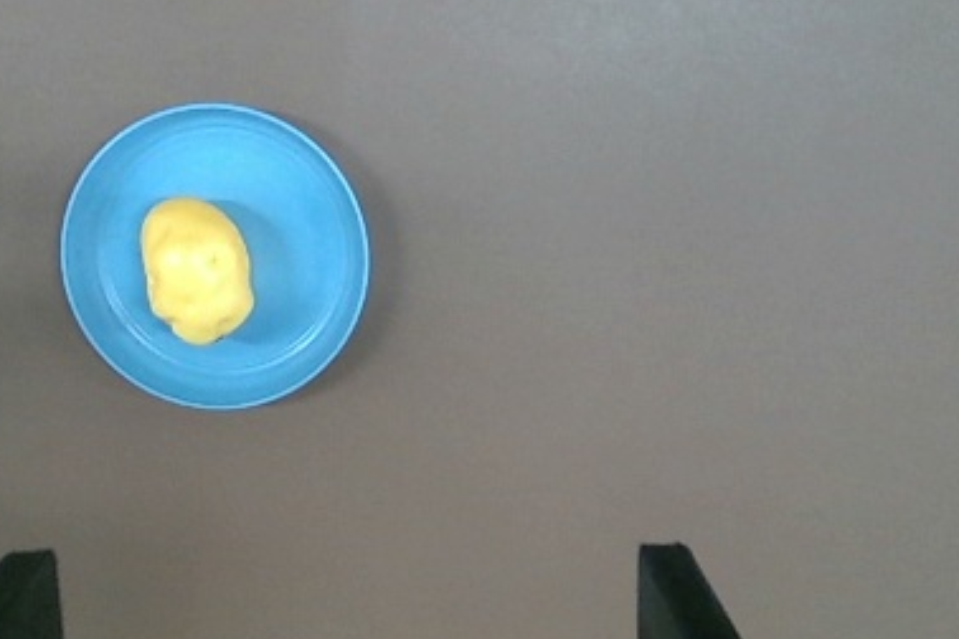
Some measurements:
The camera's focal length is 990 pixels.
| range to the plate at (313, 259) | 0.636 m |
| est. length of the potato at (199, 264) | 0.089 m |
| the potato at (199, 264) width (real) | 0.063 m |
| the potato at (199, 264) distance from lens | 0.594 m |
